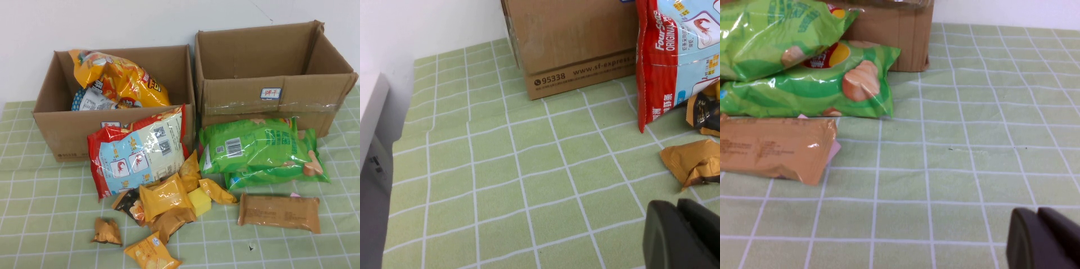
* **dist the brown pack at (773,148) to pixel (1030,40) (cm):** 46.6
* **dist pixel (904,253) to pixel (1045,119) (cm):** 24.9
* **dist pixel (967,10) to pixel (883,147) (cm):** 35.6
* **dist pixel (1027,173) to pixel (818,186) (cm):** 20.3
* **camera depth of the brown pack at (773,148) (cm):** 28.9
